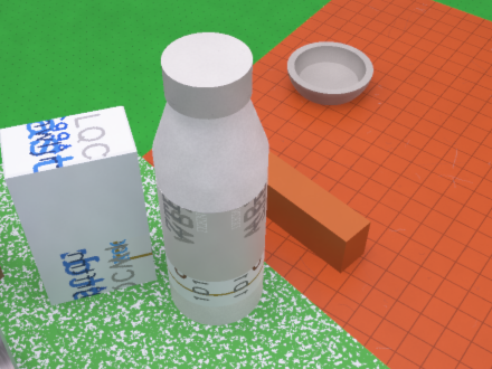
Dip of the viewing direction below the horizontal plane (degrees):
46
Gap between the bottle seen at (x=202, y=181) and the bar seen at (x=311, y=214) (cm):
2.6
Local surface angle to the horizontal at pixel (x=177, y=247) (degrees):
90
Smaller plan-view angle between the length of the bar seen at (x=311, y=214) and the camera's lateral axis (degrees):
46
